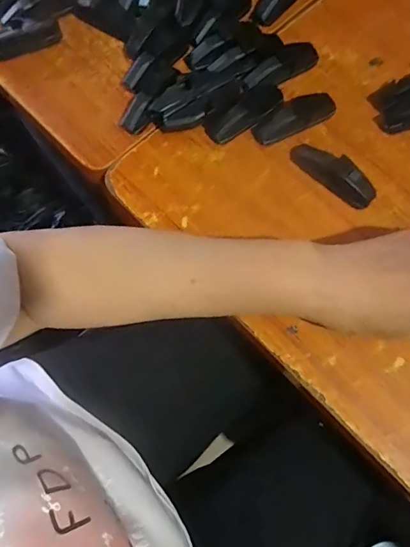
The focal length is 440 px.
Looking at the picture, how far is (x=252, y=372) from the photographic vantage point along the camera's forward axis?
446mm

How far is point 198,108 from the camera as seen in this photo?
368mm

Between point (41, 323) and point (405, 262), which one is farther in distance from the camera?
point (41, 323)

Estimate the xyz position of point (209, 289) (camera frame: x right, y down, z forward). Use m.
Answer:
(0.003, 0.011, 0.298)

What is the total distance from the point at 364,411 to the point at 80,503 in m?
0.201

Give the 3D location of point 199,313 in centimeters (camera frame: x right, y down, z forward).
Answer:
(-0.4, 2.8, 31.2)

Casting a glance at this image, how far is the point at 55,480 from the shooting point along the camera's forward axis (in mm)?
254

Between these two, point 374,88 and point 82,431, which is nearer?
point 82,431

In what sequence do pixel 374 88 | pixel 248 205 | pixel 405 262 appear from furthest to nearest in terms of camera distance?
pixel 374 88, pixel 248 205, pixel 405 262

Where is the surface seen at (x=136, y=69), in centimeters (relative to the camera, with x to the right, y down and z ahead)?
(-6.1, -18.1, 39.0)

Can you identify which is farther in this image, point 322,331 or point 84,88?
point 84,88

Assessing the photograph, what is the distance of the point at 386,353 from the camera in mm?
328

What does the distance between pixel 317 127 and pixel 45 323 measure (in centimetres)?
28.4

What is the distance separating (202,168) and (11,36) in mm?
217

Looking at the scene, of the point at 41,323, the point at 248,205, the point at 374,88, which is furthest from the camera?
the point at 374,88

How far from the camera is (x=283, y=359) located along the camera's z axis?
0.328 meters

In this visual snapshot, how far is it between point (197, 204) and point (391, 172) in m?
0.170

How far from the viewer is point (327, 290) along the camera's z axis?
0.948ft

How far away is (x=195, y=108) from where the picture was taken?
1.206ft

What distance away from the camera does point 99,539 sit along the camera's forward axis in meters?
0.256

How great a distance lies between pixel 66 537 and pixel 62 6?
0.443 meters

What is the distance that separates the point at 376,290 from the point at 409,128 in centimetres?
18.9

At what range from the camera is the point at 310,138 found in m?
0.389
